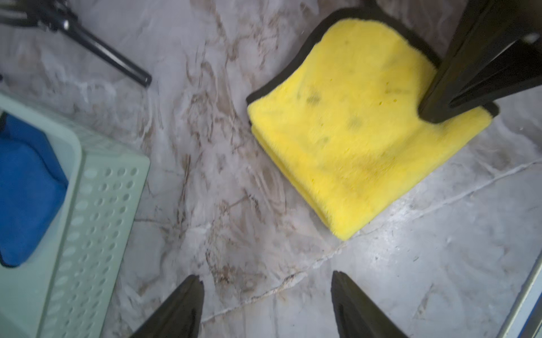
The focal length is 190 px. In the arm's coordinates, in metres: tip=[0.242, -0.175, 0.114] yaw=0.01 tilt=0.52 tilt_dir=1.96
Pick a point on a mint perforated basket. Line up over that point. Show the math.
Mint perforated basket: pixel (55, 292)
Going straight down, the gripper lands at: (289, 227)
Gap right in the image ≈ -0.204 m
Gap up in the image ≈ -0.049 m
Image right, in the arm's axes = (cos(yaw), sin(yaw)) = (cos(0.01), sin(0.01)) = (1.000, 0.010)
Image up, in the arm's axes = (-sin(yaw), cos(yaw)) = (-0.010, 1.000)
Move = gap right · image right + gap up · image up = -0.204 · (1.000, 0.010) + (-0.049) · (-0.010, 1.000) = (-0.204, -0.051) m
New position = tip + move = (0.242, -0.175) + (-0.204, -0.051) = (0.038, -0.226) m
Length of the move = √((-0.204)² + (-0.051)²) = 0.210 m
Lined up before the move (within 0.02 m)? 0.210 ≥ 0.02, so no
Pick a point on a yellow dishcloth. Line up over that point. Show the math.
Yellow dishcloth: pixel (343, 134)
Going straight down, the gripper lands at: (289, 227)
Gap right in the image ≈ 0.050 m
Gap up in the image ≈ 0.084 m
Image right, in the arm's axes = (cos(yaw), sin(yaw)) = (cos(0.01), sin(0.01)) = (1.000, 0.010)
Image up, in the arm's axes = (-sin(yaw), cos(yaw)) = (-0.010, 1.000)
Move = gap right · image right + gap up · image up = 0.050 · (1.000, 0.010) + 0.084 · (-0.010, 1.000) = (0.049, 0.085) m
New position = tip + move = (0.242, -0.175) + (0.049, 0.085) = (0.291, -0.090) m
Length of the move = √(0.049² + 0.085²) = 0.098 m
Lined up before the move (within 0.02 m)? 0.098 ≥ 0.02, so no
